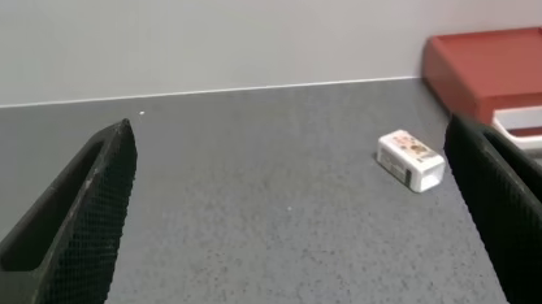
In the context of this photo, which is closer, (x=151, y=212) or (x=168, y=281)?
(x=168, y=281)

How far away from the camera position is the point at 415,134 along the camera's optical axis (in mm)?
626

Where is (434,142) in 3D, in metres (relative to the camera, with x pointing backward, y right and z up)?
(-0.607, 0.234, 0.014)

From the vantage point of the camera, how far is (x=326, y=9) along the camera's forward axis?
0.70 m

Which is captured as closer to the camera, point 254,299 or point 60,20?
point 254,299

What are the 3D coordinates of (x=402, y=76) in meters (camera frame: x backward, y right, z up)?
(-0.767, 0.238, 0.138)

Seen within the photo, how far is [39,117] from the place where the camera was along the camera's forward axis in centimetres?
76.8

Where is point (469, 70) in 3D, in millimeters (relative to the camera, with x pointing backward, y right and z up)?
(-618, 290, 119)

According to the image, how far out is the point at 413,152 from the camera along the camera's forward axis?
20.68 inches

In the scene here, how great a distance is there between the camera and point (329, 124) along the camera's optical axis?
669 millimetres

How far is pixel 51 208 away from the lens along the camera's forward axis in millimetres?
84

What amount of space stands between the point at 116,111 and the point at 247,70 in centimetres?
25.3

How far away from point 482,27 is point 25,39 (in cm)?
80.2

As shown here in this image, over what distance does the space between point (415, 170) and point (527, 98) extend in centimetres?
18.3

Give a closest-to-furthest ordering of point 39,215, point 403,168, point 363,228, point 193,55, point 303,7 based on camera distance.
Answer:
point 39,215, point 363,228, point 403,168, point 303,7, point 193,55

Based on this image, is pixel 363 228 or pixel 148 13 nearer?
pixel 363 228

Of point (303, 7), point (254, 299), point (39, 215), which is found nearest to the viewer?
point (39, 215)

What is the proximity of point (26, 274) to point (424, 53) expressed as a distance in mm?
761

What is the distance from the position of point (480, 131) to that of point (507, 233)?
1.12 inches

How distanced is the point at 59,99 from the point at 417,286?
2.362ft

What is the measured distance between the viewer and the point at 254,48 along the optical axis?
29.30 inches

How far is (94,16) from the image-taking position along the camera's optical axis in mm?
715

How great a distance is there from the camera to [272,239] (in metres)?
0.48
